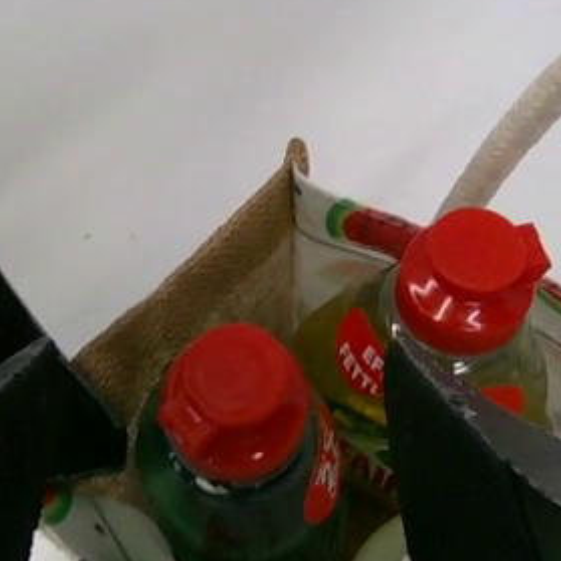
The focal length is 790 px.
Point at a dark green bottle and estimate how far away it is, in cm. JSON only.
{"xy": [236, 439], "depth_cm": 14.4}
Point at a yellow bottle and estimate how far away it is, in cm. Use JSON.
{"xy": [455, 294], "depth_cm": 15.7}
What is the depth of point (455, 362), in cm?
17.2
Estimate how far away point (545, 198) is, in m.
0.412
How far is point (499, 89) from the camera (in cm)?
45.3
